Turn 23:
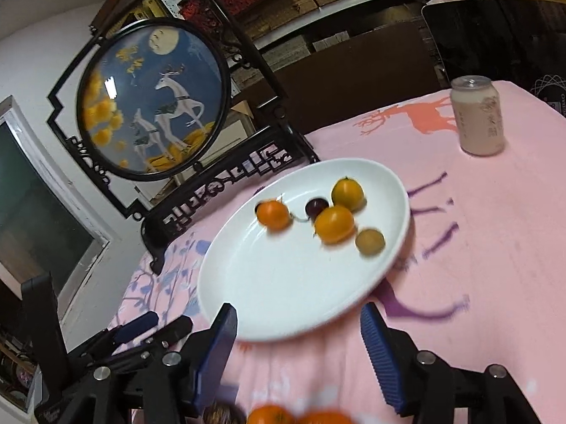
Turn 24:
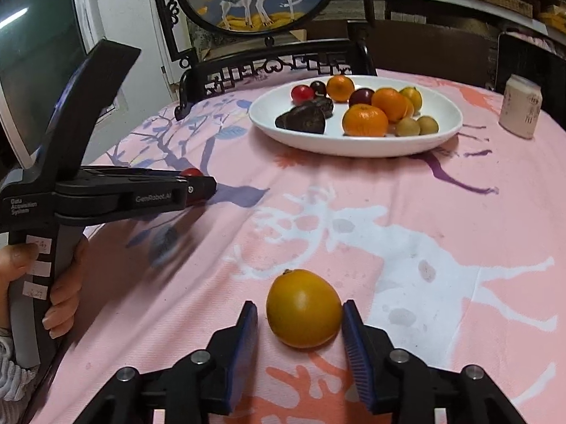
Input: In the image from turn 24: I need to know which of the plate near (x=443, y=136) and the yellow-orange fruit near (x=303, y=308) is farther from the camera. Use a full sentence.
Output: Of the pair the plate near (x=443, y=136) and the yellow-orange fruit near (x=303, y=308), the one farther out is the plate.
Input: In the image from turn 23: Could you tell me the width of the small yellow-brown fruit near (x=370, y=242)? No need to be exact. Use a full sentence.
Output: The small yellow-brown fruit near (x=370, y=242) has a width of 3 cm.
